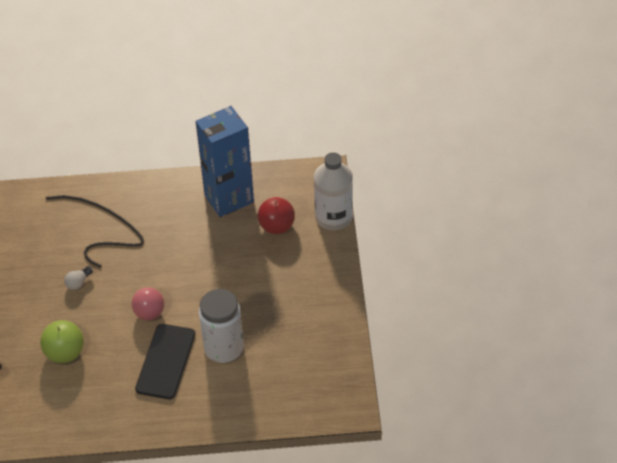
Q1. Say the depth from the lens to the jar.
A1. Approximately 2.28 meters.

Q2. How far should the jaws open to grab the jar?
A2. Approximately 0.06 meters.

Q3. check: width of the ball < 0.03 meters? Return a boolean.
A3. False

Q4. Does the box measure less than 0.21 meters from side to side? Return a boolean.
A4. True

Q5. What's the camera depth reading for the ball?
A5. Approximately 2.38 meters.

